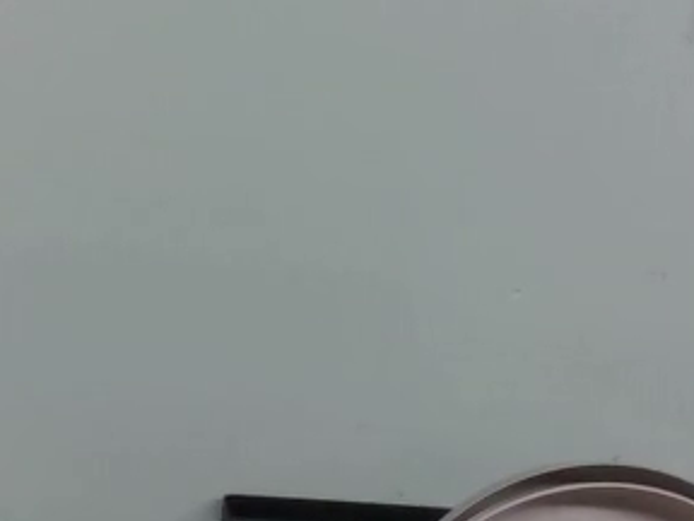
depth from camera for the spot at <463, 211> -> 70.7 cm.
Using depth, how far is the spot at <275, 389> from the spot at <502, 256>? -> 12.8 cm.
How far does the spot at <353, 121> lie from the point of view of this shot? -> 68.0 cm.
How far does the camera sit from the spot at <447, 61>? -> 67.8 cm.
I'd like to know the distance between the spot at <353, 121> and the spot at <447, 61>. -> 5.0 cm.
For this image, determine the depth of the spot at <502, 256>. -> 71.9 cm.
Depth reading at the spot at <244, 116>? -> 66.9 cm.
